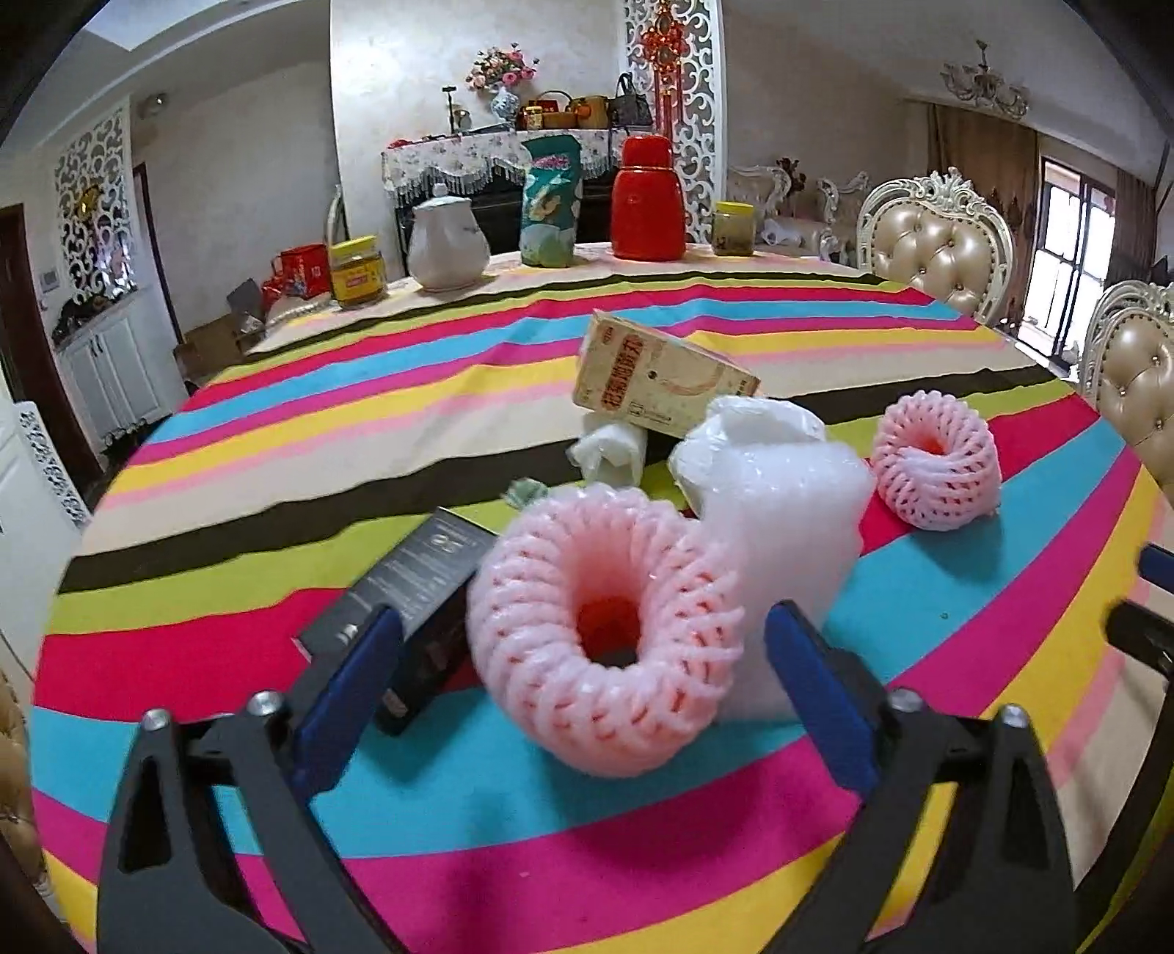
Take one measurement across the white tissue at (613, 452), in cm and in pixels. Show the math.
Real size ≈ 3.7 cm
Edge pixels: (576, 442), (643, 461)
Size in the image = √((643 − 576)² + (461 − 442)²) = 70 px
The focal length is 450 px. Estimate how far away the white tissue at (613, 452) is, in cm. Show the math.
Distance from the camera = focal length × real size / size in the image = 450 × 3.7 / 70 = 23.8 cm
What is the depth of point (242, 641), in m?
0.166
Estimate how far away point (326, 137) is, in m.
2.182
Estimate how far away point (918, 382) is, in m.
0.358
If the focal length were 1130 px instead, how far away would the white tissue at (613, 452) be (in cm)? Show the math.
Distance from the camera = focal length × real size / size in the image = 1130 × 3.7 / 70 = 59.7 cm
